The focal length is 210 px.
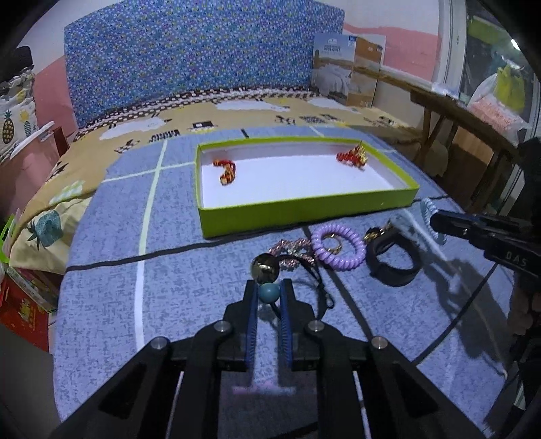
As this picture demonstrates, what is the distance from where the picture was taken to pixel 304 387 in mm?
102

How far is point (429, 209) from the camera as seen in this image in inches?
6.20

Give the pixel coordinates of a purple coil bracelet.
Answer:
[339,249]

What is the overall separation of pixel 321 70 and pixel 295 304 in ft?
5.181

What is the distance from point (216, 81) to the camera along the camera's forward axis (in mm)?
1052

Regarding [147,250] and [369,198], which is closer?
[147,250]

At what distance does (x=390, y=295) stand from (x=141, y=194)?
0.298m

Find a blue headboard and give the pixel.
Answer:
(189, 57)

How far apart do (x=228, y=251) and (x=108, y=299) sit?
116mm

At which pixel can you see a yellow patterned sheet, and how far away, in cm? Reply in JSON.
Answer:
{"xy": [236, 114], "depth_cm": 72.5}

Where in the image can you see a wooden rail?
(449, 111)

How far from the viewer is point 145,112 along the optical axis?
2.661 ft

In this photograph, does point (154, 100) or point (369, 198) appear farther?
point (154, 100)

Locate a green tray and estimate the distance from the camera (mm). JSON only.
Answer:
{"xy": [304, 213], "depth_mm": 195}

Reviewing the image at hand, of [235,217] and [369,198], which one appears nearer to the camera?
[235,217]

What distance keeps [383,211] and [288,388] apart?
0.729ft

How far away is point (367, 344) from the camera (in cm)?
6.6

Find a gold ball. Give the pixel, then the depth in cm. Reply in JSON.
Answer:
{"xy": [264, 267], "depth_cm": 12.6}

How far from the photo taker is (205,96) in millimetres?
1018

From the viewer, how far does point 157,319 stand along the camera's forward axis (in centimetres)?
12.6

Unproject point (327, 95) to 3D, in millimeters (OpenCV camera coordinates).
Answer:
(414, -943, 1172)

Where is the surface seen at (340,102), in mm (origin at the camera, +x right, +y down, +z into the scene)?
(476, -849, 1107)

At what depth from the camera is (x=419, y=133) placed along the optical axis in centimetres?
79.4
